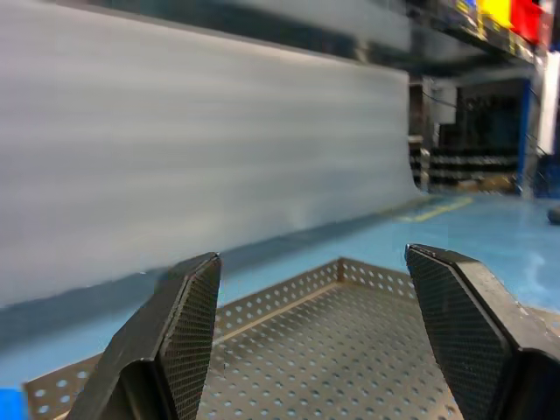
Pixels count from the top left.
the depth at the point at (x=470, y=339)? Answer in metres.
0.071 m

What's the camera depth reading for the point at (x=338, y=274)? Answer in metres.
0.509 m

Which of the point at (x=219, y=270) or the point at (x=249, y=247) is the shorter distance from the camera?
the point at (x=219, y=270)

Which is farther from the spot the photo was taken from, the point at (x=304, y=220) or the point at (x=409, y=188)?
the point at (x=409, y=188)

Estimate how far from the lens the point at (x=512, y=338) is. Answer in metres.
0.060 m

